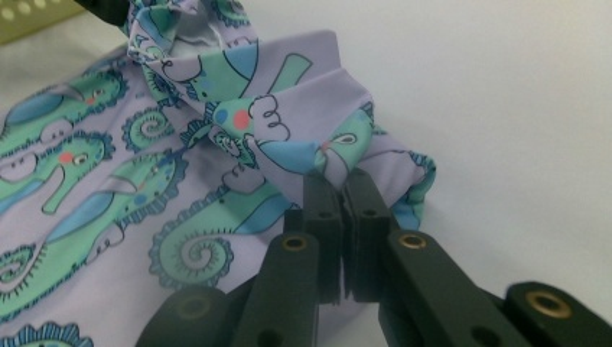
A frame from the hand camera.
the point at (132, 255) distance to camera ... 15.6 cm
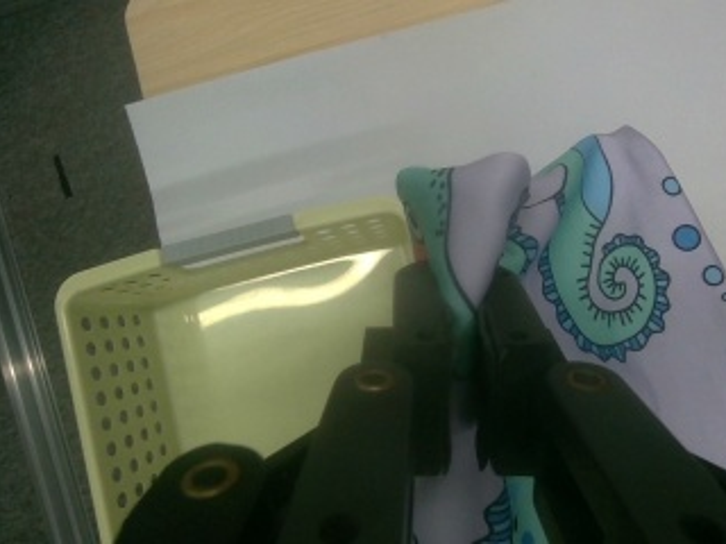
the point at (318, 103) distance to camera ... 36.7 cm
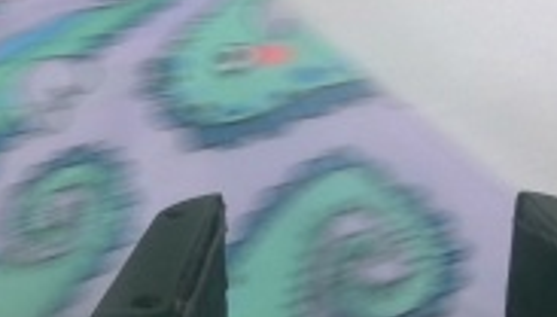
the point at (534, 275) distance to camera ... 9.0 cm
